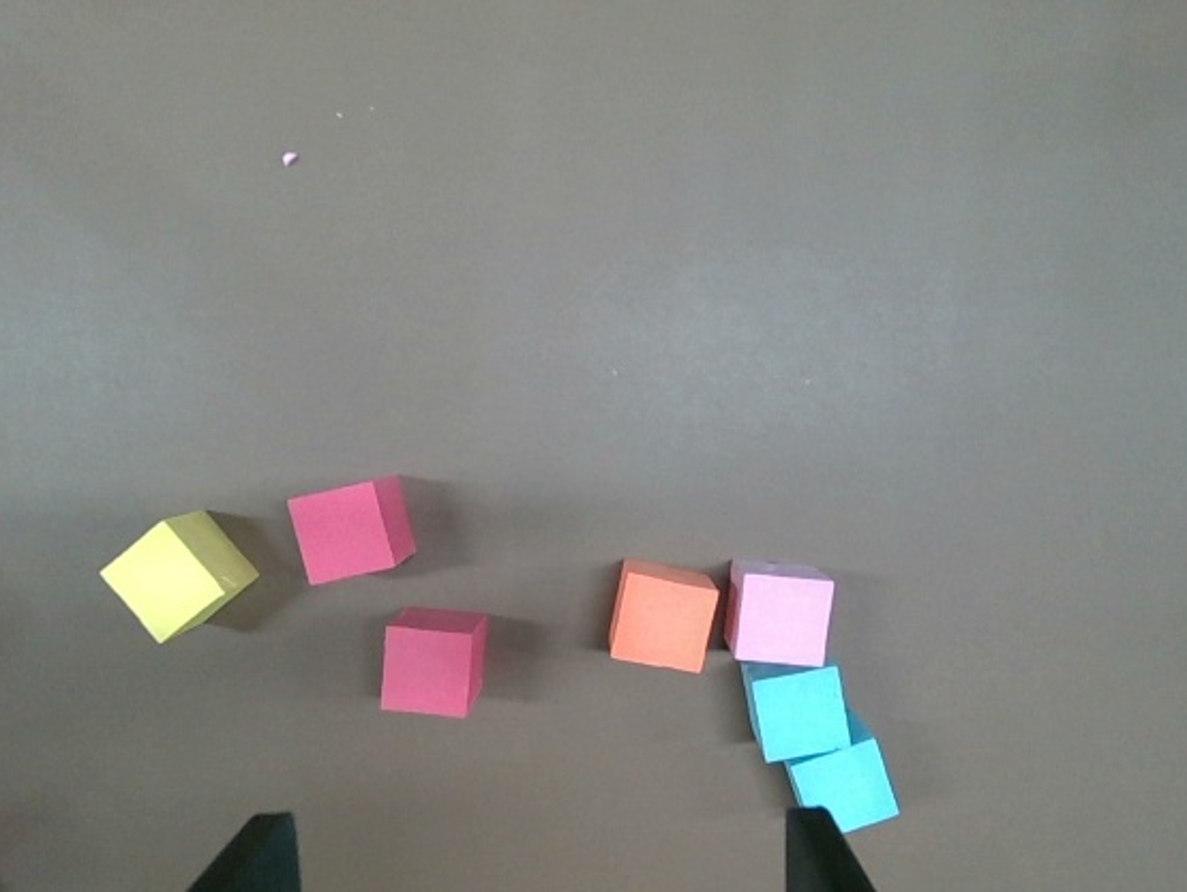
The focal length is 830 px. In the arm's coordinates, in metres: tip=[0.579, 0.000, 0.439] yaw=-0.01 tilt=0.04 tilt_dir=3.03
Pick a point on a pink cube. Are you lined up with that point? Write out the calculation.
Pink cube: pixel (352, 530)
Where the gripper would land: (604, 532)
Gap right in the image ≈ -0.164 m
Gap up in the image ≈ 0.009 m
Image right, in the arm's axes = (cos(yaw), sin(yaw)) = (cos(-0.01), sin(-0.01)) = (1.000, -0.010)
Image up, in the arm's axes = (-sin(yaw), cos(yaw)) = (0.010, 1.000)
Move = gap right × image right + gap up × image up = -0.164 × (1.000, -0.010) + 0.009 × (0.010, 1.000) = (-0.164, 0.011) m
Target = tip + move = (0.579, 0.000) + (-0.164, 0.011) = (0.415, 0.011) m
Length of the move = √((-0.164)² + 0.011²) = 0.164 m
Lined up (within 0.02 m)? 0.164 ≥ 0.02, so no
